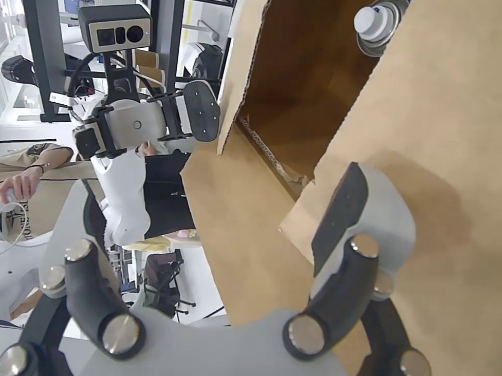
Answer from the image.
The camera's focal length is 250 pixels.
**Question:** I want to know how far the box is from the camera.
**Answer:** 0.090 metres

**Question:** Let's figure out how wide the white cap at (373, 23) is.
**Answer:** 0.025 metres

